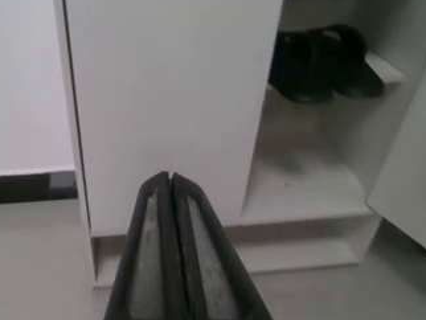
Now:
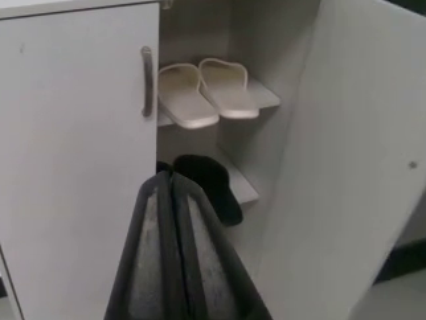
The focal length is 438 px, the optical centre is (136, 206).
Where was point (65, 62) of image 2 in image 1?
out of view
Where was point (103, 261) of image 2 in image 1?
[198, 106]
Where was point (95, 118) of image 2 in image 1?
out of view
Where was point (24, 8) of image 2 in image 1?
out of view
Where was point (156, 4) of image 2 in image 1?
out of view
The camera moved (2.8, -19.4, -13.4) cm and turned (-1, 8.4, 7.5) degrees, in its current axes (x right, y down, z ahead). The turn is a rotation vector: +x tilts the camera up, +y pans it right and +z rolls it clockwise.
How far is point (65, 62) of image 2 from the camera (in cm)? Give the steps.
In image 1: out of view, so can't triangulate
Estimated depth ≈ 40.4 cm
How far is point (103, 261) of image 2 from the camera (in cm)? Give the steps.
In image 1: (198, 106)
Lens distortion: small
Corrected for the turn = (198, 106) rotated by (1, -8.4, -7.5) degrees = (120, 96)
Disparity in y = 96 - 261 = -165 px
Pixels from centre = 96 - 206 = -110 px
Depth = (focal length × move down - pixels from centre × move ahead) / disparity = (438 × (-19.4) - (-110) × (-13.4)) / (-165) = (-8497.2 - 1474) / (-165) = -9971.2 / (-165) = 60.4 cm
